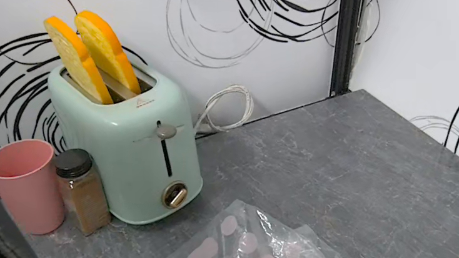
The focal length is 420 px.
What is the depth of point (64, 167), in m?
0.519
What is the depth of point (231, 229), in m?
0.541
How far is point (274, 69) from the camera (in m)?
0.833
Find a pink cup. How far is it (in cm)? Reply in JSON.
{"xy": [19, 163], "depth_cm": 54.9}
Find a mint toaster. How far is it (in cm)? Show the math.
Position in the image: (136, 135)
Edge pixels: (87, 150), (190, 114)
Span in the image = sqrt((190 - 87)**2 + (150 - 114)**2) = 109 px
Physical span ~ 13.4 cm
Distance from the camera = focal length * physical span / span in the image = 420 * 13.4 / 109 = 51.6 cm
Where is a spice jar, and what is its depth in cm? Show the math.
Position in the image: (77, 173)
Edge pixels: (68, 150), (95, 230)
Span in the image = sqrt((95 - 68)**2 + (230 - 150)**2) = 84 px
Physical span ~ 10.8 cm
Distance from the camera = focal length * physical span / span in the image = 420 * 10.8 / 84 = 54.0 cm
